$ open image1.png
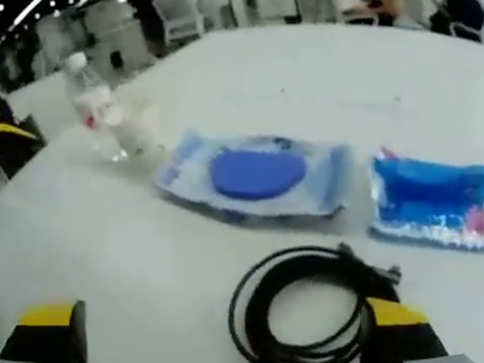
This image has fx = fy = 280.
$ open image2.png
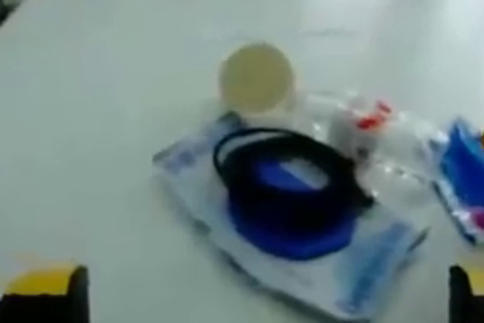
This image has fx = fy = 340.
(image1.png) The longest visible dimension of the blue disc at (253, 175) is 102 millimetres.
